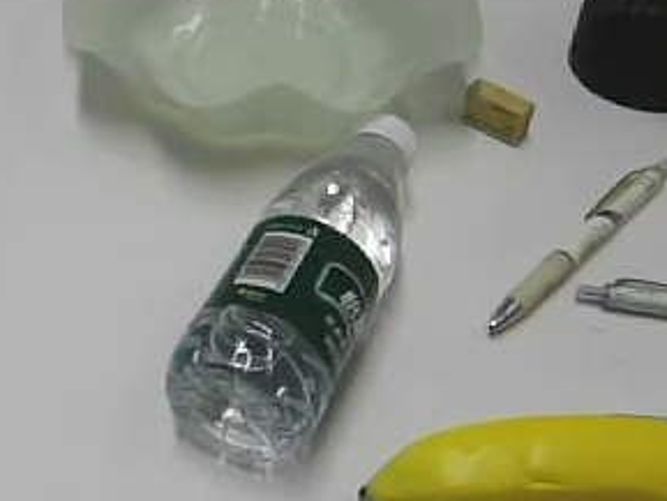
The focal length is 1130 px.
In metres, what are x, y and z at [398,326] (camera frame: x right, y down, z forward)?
(0.027, 0.032, 0.481)

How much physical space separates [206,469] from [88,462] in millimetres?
44

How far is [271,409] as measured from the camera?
0.401 meters

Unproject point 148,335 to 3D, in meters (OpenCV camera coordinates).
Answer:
(-0.076, 0.035, 0.464)

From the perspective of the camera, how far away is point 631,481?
40.2 cm

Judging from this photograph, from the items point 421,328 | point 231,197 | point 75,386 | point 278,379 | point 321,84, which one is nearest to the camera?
point 278,379

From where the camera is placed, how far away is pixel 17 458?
0.415 metres

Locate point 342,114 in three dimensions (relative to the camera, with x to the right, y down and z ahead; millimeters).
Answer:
(4, -62, 520)

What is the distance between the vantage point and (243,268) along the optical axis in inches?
16.76

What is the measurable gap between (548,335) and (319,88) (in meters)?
0.188

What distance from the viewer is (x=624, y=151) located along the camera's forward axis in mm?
579

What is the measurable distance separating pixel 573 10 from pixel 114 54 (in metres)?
0.281

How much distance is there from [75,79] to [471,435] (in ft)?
0.968

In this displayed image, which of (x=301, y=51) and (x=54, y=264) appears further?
(x=301, y=51)

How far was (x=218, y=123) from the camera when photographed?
523mm

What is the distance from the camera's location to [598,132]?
58.8cm

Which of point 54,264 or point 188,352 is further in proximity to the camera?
point 54,264

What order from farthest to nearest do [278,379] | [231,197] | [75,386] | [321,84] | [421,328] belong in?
[321,84], [231,197], [421,328], [75,386], [278,379]

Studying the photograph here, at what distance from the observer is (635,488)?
1.319 ft

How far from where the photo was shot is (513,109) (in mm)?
564

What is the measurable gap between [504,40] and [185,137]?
0.635ft

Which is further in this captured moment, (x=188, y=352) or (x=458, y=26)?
(x=458, y=26)

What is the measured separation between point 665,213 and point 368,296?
179 millimetres
